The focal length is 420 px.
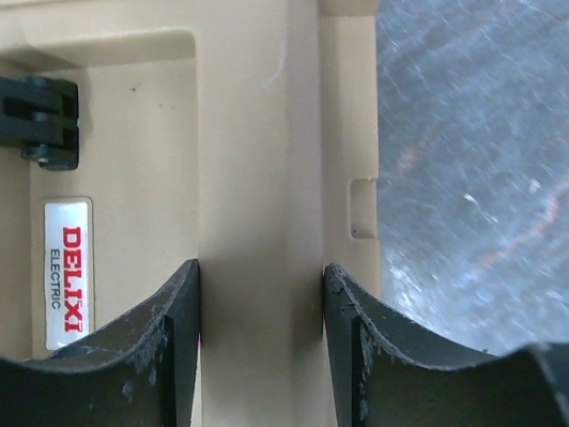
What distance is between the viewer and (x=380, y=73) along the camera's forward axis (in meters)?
0.347

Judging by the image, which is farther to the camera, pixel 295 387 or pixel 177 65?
pixel 177 65

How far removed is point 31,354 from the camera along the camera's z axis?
0.168m

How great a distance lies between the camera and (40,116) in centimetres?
15.8

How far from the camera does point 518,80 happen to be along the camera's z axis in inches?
13.07

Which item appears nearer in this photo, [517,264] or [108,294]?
[108,294]

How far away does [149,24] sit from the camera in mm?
149

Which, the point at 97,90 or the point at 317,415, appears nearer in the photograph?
the point at 317,415

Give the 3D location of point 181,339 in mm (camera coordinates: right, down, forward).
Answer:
(-25, 31, 101)

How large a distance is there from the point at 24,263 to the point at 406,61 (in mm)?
307

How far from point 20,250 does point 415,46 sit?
31.5 cm

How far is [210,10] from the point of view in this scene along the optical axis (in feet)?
0.473

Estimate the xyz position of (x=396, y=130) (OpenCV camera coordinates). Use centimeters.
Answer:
(9.0, -6.7, 34.4)

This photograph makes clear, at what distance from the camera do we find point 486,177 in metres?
0.333

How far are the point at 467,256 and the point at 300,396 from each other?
0.247m

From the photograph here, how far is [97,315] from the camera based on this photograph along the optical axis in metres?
0.164

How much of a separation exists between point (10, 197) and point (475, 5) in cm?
35.2

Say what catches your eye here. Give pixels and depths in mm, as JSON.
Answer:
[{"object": "red label", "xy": [66, 274], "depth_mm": 168}]
